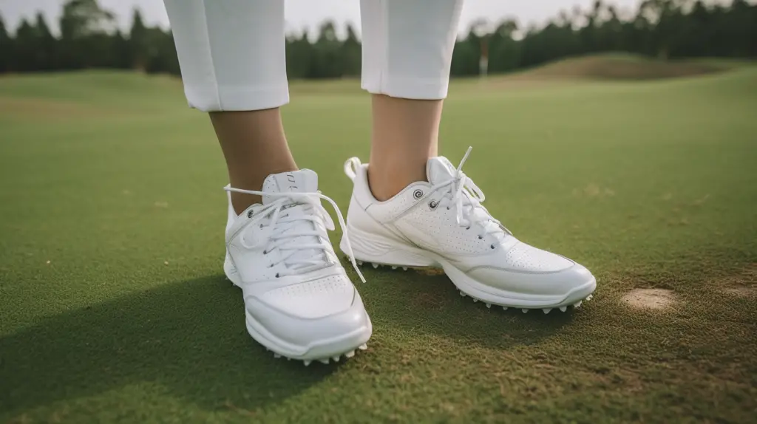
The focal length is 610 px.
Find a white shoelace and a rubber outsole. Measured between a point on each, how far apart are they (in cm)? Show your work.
White shoelace: pixel (290, 233), depth ≈ 57.7 cm
Rubber outsole: pixel (546, 309), depth ≈ 57.3 cm
Gap across the image ≈ 25.0 cm
Depth gap = 57.7 − 57.3 = 0.4 cm
Straight-line distance = √(gap across the image² + depth gap²) = √(25.0² + 0.4²) = 25.0 cm
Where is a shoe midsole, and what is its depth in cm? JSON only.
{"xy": [452, 272], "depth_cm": 63.6}
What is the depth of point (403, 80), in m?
0.621
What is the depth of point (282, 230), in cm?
58.3
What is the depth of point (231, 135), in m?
0.576
